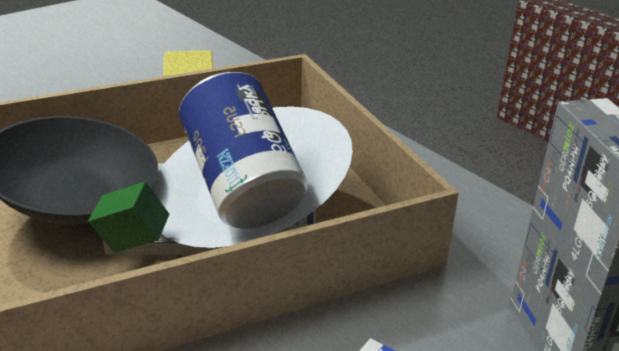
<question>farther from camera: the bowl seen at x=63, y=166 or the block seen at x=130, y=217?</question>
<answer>The bowl</answer>
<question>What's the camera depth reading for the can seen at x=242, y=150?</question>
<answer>About 53.5 cm</answer>
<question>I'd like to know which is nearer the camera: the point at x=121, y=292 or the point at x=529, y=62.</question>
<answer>The point at x=121, y=292</answer>
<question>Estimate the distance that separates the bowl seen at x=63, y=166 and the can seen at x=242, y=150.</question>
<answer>About 22.8 cm</answer>
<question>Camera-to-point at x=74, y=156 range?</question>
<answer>About 68.1 cm</answer>
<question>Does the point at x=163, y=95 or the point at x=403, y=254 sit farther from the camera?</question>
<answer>The point at x=163, y=95</answer>
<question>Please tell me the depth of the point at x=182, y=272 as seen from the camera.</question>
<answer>About 49.2 cm</answer>
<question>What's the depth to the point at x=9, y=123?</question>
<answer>About 69.1 cm</answer>
